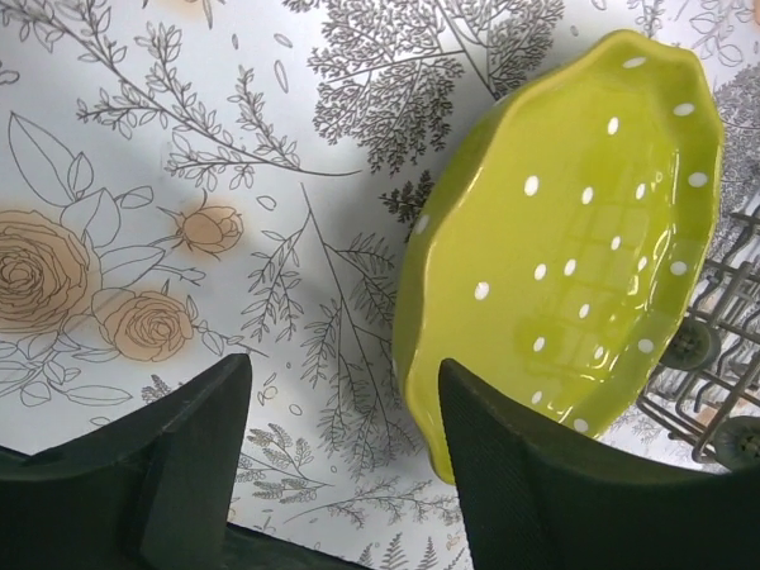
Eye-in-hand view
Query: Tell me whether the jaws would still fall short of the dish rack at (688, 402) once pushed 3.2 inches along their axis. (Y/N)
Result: Y
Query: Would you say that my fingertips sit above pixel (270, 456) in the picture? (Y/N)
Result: Y.
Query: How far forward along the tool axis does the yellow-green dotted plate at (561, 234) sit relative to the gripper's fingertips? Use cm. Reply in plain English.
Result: The forward distance from the fingertips along the approach axis to the yellow-green dotted plate at (561, 234) is 8.0 centimeters.
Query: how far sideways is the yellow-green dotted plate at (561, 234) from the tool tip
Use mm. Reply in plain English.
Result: Lining my fingers up with the yellow-green dotted plate at (561, 234) takes a sideways move of 95 millimeters right.
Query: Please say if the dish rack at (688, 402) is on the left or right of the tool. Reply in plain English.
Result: Relative to the end effector, the dish rack at (688, 402) falls on the right.
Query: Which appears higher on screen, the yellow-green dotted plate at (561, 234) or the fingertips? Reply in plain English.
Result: In the camera image, the yellow-green dotted plate at (561, 234) appears higher than the fingertips.
